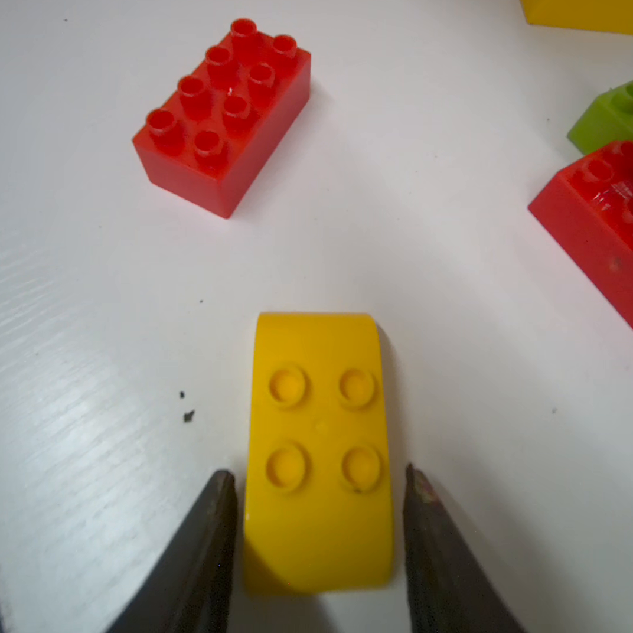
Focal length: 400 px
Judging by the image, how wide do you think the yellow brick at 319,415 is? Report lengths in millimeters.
31 mm
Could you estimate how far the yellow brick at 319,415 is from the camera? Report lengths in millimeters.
90 mm
